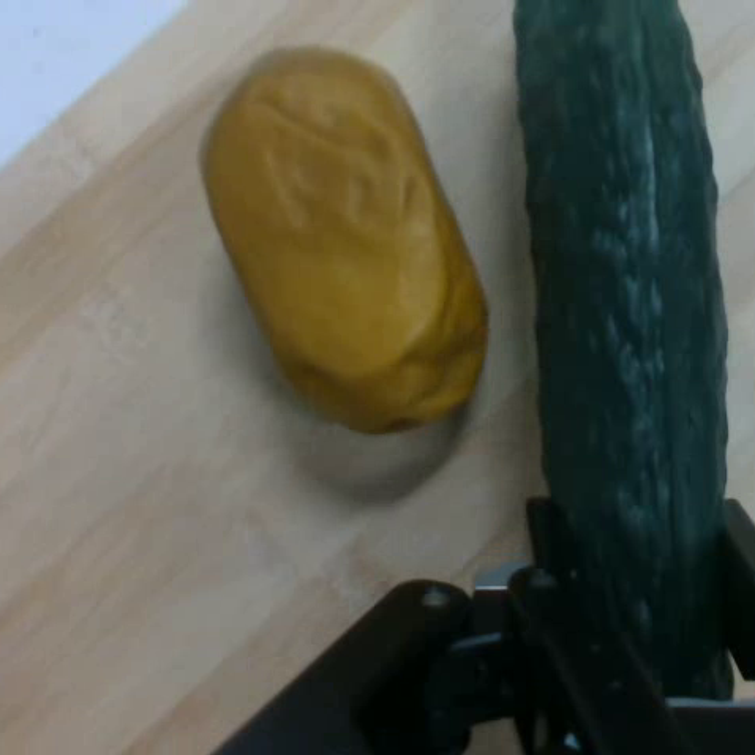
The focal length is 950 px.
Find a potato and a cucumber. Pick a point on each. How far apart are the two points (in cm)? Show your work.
Potato: pixel (343, 237), depth ≈ 19.2 cm
Cucumber: pixel (626, 316), depth ≈ 15.4 cm
Offset in the image plane ≈ 5.4 cm
Depth offset = 19.2 - 15.4 = 3.8 cm
Distance = √(offset in the image plane² + depth offset²) = √(5.4² + 3.8²) = 6.6 cm
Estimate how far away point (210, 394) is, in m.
0.25
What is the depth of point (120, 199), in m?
0.26
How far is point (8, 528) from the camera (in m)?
0.24
